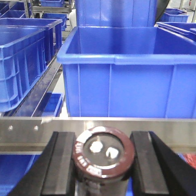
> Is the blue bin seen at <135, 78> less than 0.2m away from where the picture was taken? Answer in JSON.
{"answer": false}
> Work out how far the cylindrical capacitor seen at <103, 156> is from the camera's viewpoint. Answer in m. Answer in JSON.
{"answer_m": 0.091}
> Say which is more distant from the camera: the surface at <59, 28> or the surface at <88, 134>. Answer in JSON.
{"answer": "surface at <59, 28>"}
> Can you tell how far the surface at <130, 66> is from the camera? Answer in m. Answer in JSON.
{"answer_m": 0.417}
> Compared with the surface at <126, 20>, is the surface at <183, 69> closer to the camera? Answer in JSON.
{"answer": true}
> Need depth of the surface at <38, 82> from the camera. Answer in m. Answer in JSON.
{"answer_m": 0.718}
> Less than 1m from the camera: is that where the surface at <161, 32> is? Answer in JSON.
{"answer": true}
